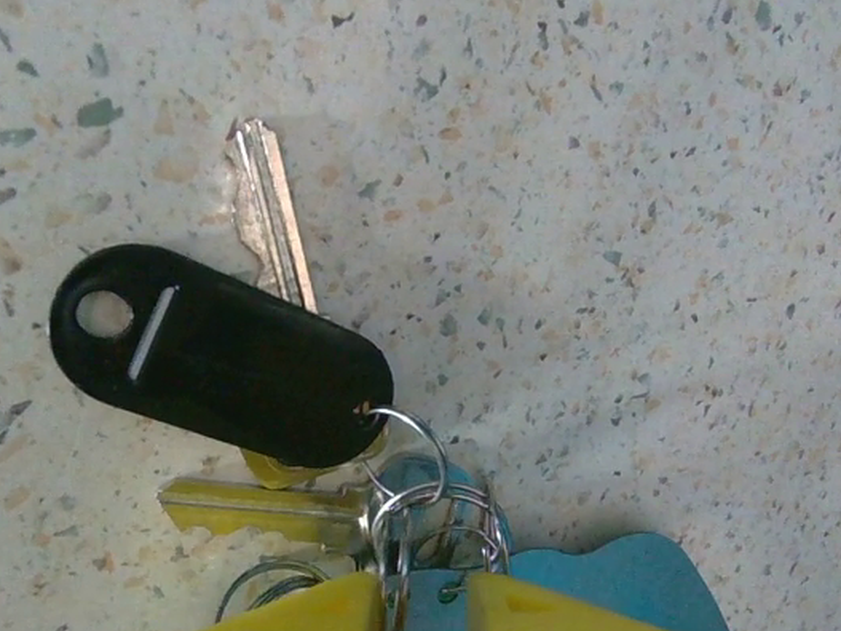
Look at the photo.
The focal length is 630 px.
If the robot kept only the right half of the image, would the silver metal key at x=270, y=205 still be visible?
no
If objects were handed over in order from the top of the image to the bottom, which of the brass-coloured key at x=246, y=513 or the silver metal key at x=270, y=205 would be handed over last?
the brass-coloured key
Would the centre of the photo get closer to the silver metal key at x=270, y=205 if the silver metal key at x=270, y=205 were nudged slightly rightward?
yes
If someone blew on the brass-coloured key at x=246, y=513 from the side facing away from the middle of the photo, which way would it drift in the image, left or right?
right
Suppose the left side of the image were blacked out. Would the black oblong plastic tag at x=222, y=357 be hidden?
yes
